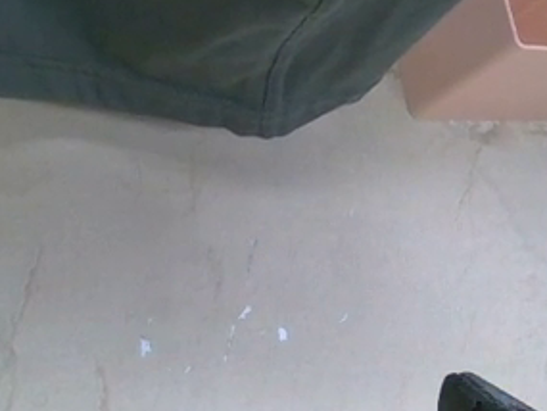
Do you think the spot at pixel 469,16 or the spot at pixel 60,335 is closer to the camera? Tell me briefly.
Going with the spot at pixel 60,335.

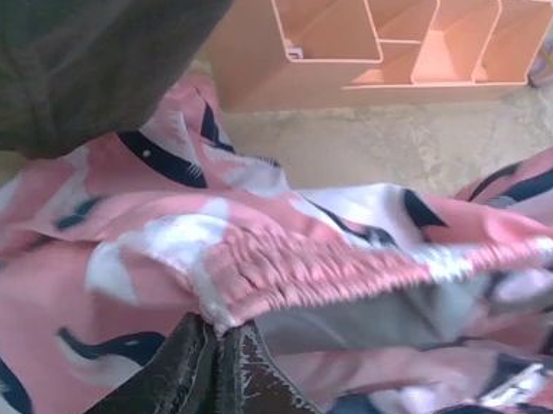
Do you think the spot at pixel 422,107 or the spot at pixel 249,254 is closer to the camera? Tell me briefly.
Going with the spot at pixel 249,254.

